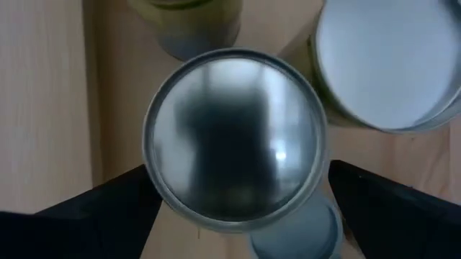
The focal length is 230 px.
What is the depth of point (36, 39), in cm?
12.9
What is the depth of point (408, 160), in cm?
18.8
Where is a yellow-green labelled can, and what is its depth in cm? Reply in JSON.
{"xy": [194, 21], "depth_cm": 10.5}
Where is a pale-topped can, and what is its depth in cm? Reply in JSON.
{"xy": [390, 65], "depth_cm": 7.9}
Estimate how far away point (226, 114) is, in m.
0.077
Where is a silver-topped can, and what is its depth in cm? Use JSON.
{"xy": [234, 137], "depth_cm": 7.7}
